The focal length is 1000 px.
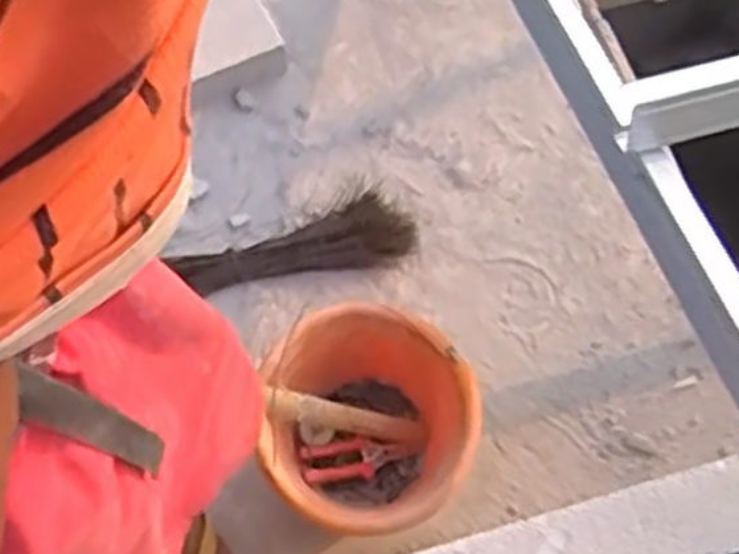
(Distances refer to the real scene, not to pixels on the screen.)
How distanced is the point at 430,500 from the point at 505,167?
1.718ft

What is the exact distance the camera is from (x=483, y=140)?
143.5 centimetres

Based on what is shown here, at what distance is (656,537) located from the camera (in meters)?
0.81

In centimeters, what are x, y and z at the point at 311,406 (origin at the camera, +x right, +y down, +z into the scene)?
(-6.4, 14.5, 112.7)

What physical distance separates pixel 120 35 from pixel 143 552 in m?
0.59

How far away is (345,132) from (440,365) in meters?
0.43

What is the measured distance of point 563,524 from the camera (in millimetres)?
814

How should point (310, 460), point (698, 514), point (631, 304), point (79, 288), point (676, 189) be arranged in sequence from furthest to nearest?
point (631, 304)
point (310, 460)
point (676, 189)
point (698, 514)
point (79, 288)

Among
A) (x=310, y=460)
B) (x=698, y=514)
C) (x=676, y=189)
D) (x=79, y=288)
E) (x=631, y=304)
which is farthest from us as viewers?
(x=631, y=304)

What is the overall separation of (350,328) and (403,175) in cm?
29.0

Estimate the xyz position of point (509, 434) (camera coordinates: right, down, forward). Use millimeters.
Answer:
(181, 202, 1281)

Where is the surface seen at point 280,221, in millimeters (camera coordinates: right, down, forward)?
(-121, -77, 1384)

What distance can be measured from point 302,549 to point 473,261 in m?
0.44

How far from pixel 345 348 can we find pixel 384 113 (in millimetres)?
373

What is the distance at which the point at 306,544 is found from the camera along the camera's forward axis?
46.88 inches

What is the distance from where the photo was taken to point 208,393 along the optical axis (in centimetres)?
80.8

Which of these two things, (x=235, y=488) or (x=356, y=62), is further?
(x=356, y=62)

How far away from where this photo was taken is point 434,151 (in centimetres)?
141.8

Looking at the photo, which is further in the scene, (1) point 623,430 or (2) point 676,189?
(1) point 623,430

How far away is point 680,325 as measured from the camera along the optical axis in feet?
4.34

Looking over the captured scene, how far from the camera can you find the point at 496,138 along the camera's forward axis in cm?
144.0

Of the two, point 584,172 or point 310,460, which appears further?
point 584,172

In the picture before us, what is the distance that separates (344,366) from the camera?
127.1 cm
